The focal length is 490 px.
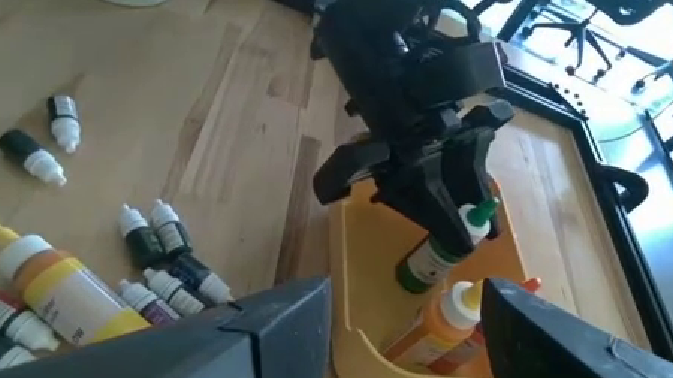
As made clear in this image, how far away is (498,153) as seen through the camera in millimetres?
603

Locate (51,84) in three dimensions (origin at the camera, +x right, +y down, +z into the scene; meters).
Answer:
(-0.227, -0.083, 0.405)

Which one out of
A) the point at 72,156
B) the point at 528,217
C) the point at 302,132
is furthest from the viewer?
the point at 528,217

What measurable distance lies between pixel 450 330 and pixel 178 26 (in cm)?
40.7

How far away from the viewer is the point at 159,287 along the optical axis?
321mm

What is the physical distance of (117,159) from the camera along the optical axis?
1.264 feet

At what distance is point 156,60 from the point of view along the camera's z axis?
18.50 inches

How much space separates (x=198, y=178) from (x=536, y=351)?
35.9 centimetres

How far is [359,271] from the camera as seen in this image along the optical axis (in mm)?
402

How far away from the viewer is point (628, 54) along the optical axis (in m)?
3.444

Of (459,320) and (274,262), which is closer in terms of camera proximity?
(459,320)

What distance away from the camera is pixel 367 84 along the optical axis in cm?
35.3

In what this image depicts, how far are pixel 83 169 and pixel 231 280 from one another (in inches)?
5.35

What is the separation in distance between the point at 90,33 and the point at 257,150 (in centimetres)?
18.4

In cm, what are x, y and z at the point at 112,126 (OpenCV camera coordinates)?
(-17.8, -5.0, 40.2)

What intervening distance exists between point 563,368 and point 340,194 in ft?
0.843

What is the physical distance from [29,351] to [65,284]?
0.130ft

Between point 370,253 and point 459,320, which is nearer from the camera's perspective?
point 459,320

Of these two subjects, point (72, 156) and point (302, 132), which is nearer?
point (72, 156)

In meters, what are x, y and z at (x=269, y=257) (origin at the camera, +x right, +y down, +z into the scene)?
(-0.051, 0.054, 0.382)

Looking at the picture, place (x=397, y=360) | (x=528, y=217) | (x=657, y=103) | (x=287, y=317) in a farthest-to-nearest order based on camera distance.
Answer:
(x=657, y=103) > (x=528, y=217) > (x=397, y=360) > (x=287, y=317)

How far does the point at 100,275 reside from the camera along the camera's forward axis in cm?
32.5

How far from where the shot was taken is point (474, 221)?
0.351 meters
